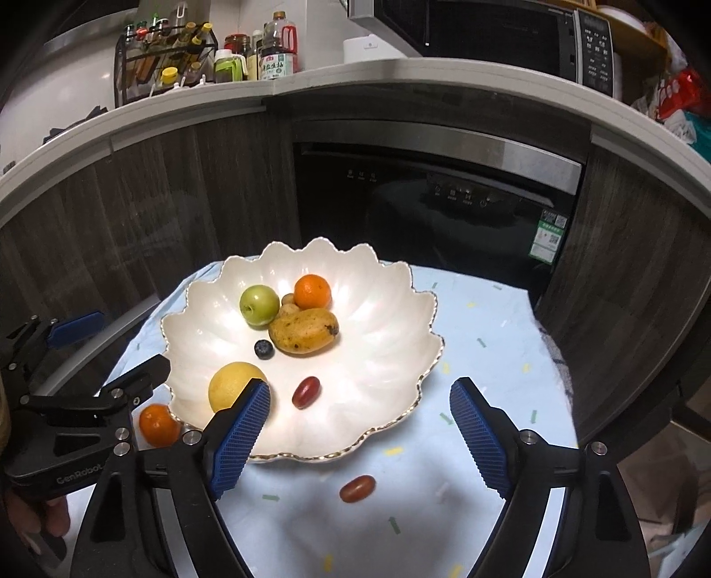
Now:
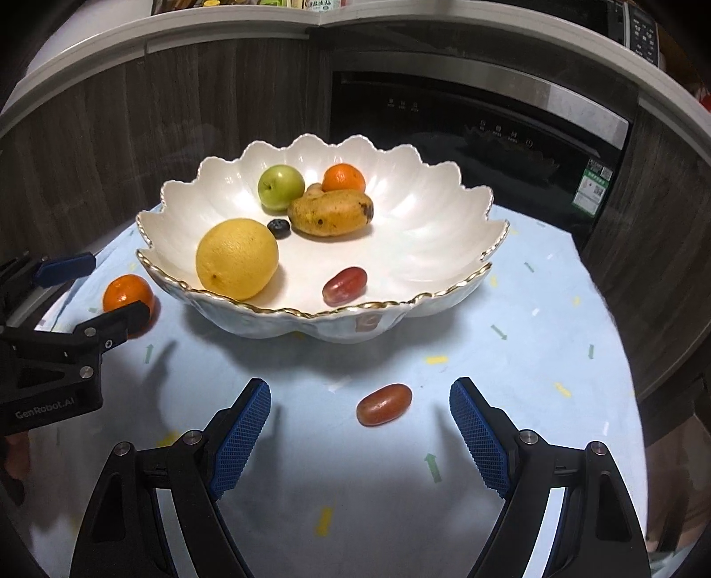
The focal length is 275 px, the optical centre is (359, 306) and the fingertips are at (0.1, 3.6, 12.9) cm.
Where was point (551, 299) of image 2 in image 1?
[502, 371]
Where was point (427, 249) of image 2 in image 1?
[385, 354]
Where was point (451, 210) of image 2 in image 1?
[404, 312]
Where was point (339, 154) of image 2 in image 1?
[305, 264]
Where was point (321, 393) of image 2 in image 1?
[313, 483]
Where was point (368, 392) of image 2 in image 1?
[345, 483]
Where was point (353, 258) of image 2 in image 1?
[325, 369]
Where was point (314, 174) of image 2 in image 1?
[286, 283]
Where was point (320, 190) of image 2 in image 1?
[293, 303]
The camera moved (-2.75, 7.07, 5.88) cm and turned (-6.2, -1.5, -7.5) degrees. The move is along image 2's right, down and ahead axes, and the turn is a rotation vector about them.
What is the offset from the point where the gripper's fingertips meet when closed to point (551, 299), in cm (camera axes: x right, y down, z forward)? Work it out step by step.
Same point in image 1: (502, 371)
Lens distortion: too large to triangulate
Depth: about 20.9 cm
Right of the camera: about 17.8 cm
Down from the camera: about -0.6 cm
From the fingertips = (right, down, depth) - fingertips = (17.8, -0.6, 20.9) - (0.1, 3.6, 12.9) = (17.7, -4.2, 8.0) cm
Between the fingers? no
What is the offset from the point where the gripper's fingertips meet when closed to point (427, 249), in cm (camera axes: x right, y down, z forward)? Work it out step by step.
Same point in image 1: (385, 354)
Lens distortion: small
Corrected for the turn = (385, 354) rotated by (6.2, 1.5, 7.5) degrees = (387, 327)
Shift in y = 327 - 249 = 78 px
Pixels from centre = 327 - 306 = 21 px
Depth = (focal length * move down - pixels from centre * move ahead) / shift = (275 * 7.07 - 21 * 5.88) / 78 = (1944.25 - 123.48) / 78 = 1820.77 / 78 = 23.3 cm
Right of the camera: about 6.0 cm
Down from the camera: about -5.0 cm
From the fingertips = (right, down, depth) - fingertips = (6.0, -5.0, 23.3) - (0.1, 3.6, 12.9) = (5.9, -8.6, 10.4) cm
Between the fingers? no
